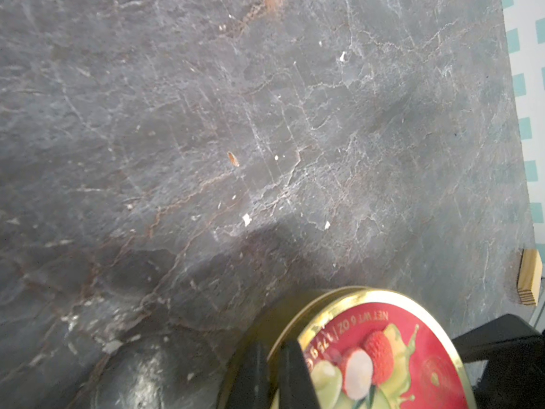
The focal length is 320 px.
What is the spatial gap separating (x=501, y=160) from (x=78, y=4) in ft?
1.42

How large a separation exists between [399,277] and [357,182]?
0.236 ft

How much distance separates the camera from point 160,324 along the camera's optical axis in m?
0.12

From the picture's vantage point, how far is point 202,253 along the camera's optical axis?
0.13 meters

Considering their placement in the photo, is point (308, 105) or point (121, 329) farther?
point (308, 105)

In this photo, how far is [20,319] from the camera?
90 mm

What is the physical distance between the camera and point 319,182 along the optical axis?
17.0cm

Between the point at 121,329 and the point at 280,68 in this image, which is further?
the point at 280,68

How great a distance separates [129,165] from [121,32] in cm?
4.4

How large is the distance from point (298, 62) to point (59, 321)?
144mm

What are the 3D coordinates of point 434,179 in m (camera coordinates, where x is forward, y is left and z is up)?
(0.257, -0.131, 0.020)

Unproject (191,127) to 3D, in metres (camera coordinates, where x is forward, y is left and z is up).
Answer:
(0.123, 0.032, 0.029)

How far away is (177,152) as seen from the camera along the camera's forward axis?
0.392 ft

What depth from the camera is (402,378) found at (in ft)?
0.40

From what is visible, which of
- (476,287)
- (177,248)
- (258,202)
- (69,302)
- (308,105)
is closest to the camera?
(69,302)

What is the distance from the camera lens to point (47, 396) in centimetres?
9.4

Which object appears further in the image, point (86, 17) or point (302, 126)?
point (302, 126)

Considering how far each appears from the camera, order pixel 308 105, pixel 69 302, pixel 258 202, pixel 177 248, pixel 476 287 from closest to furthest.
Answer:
1. pixel 69 302
2. pixel 177 248
3. pixel 258 202
4. pixel 308 105
5. pixel 476 287

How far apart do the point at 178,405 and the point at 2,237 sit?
79mm

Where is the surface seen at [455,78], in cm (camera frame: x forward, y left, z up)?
(29.5, -17.3, 11.2)

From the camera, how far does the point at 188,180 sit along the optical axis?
12.2cm

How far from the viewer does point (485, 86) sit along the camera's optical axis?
34.9 cm

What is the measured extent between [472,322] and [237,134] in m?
0.28
